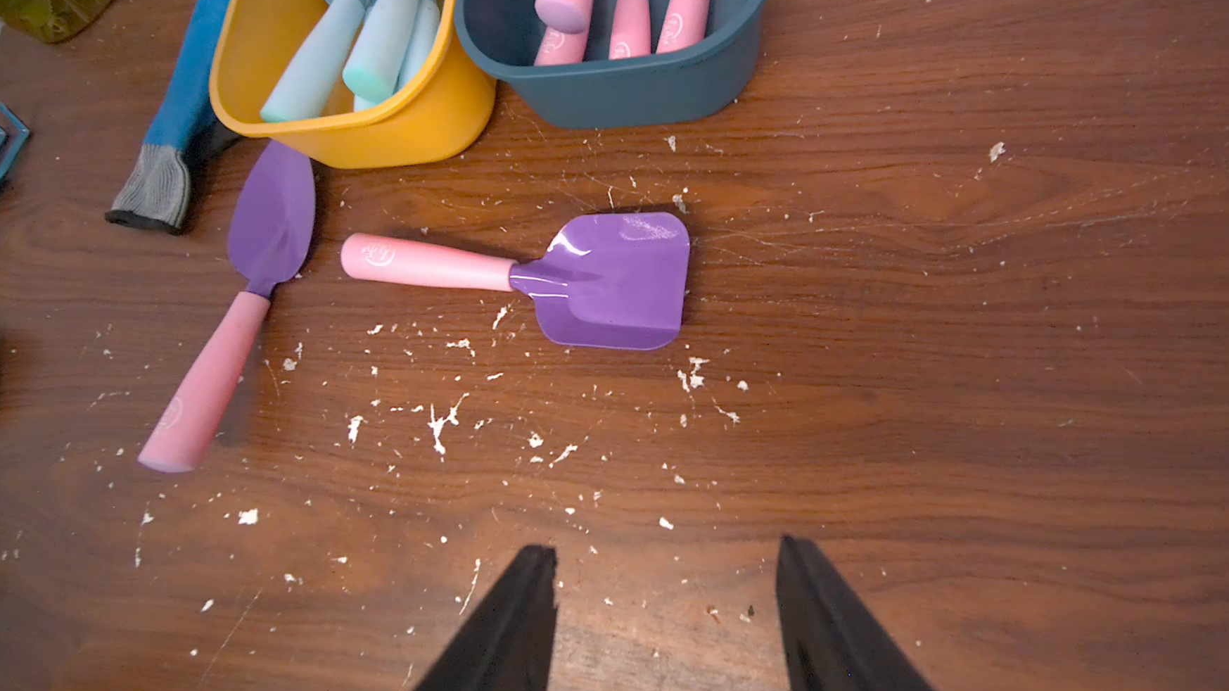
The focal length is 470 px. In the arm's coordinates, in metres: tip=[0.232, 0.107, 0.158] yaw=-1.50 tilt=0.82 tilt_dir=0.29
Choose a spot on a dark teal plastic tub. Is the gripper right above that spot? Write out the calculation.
Dark teal plastic tub: pixel (677, 86)
Spot straight below the gripper: (722, 518)
Error right in the picture ≈ -0.009 m
Error up in the picture ≈ 0.190 m
Picture right, in the arm's axes = (cos(yaw), sin(yaw)) = (cos(-1.50), sin(-1.50)) = (0.071, -0.997)
Picture up, in the arm's axes = (-sin(yaw), cos(yaw)) = (0.997, 0.071)
Move = error right · picture right + error up · picture up = -0.009 · (0.071, -0.997) + 0.190 · (0.997, 0.071) = (0.189, 0.022) m
Target = tip + move = (0.232, 0.107) + (0.189, 0.022) = (0.421, 0.129) m
Length of the move = √(0.189² + 0.022²) = 0.190 m
Lined up (within 0.02 m)? 0.190 ≥ 0.02, so no
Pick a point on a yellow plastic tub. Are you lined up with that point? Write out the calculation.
Yellow plastic tub: pixel (428, 122)
Spot straight below the gripper: (722, 518)
Error right in the picture ≈ -0.153 m
Error up in the picture ≈ 0.194 m
Picture right, in the arm's axes = (cos(yaw), sin(yaw)) = (cos(-1.50), sin(-1.50)) = (0.071, -0.997)
Picture up, in the arm's axes = (-sin(yaw), cos(yaw)) = (0.997, 0.071)
Move = error right · picture right + error up · picture up = -0.153 · (0.071, -0.997) + 0.194 · (0.997, 0.071) = (0.183, 0.166) m
Target = tip + move = (0.232, 0.107) + (0.183, 0.166) = (0.415, 0.273) m
Length of the move = √(0.183² + 0.166²) = 0.247 m
Lined up (within 0.02 m)? 0.247 ≥ 0.02, so no
